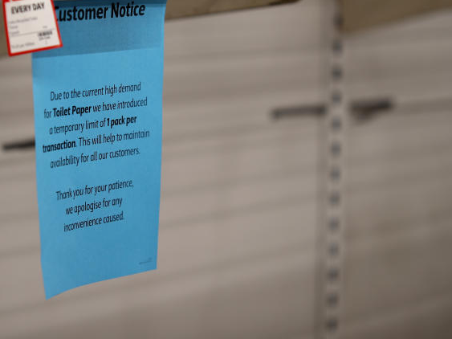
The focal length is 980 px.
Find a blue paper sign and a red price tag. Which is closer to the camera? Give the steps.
Blue paper sign: pixel (100, 141), depth ≈ 102.5 cm
Red price tag: pixel (24, 8), depth ≈ 90.4 cm
Comparison: 90.4 < 102.5
Answer: red price tag
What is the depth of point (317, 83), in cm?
153.8
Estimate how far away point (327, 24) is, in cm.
152.9
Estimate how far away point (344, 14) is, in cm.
151.4
